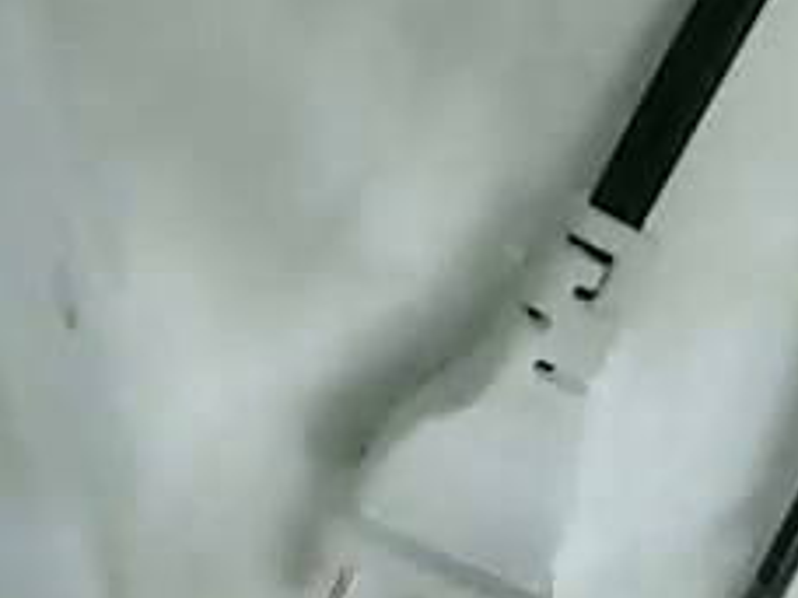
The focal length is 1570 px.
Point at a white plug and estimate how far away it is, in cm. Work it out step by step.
Position in the image: (463, 505)
Edge pixels: (390, 422), (574, 479)
Apparent size = sqrt((574 - 390)**2 + (479 - 422)**2) = 193 px
Real size ~ 1.8 cm
Distance = focal length * real size / apparent size = 1570 * 1.8 / 193 = 14.6 cm
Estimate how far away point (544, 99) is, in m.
0.133
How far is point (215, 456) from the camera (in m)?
0.148
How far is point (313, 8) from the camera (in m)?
0.130
